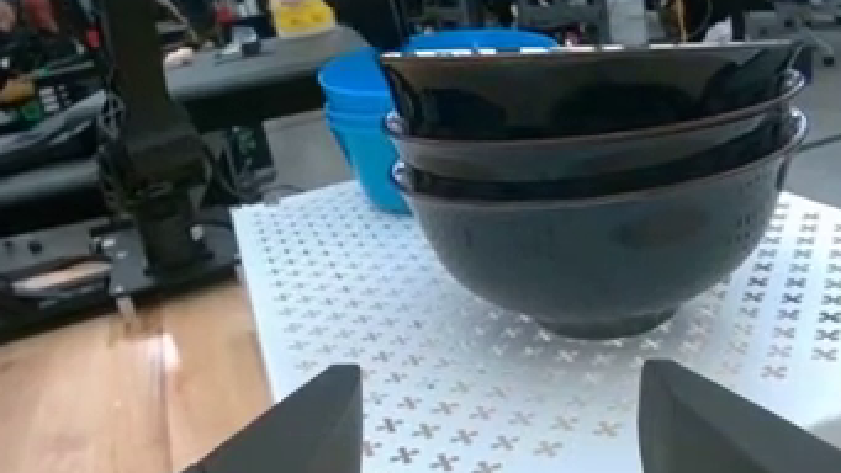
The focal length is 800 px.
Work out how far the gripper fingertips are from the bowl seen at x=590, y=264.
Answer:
96 millimetres.
